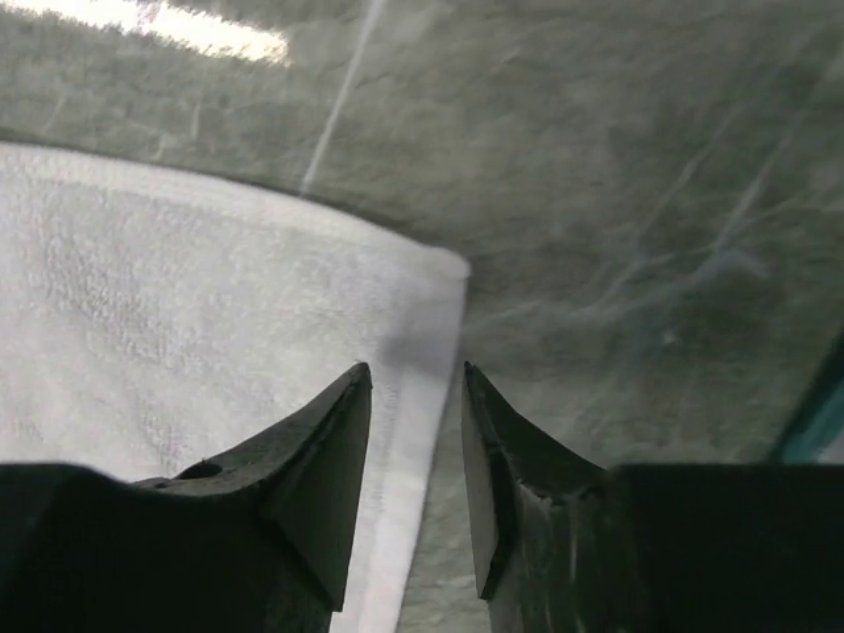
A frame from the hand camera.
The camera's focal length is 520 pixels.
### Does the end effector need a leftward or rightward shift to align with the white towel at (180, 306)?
left

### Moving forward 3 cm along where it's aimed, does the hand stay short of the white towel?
no

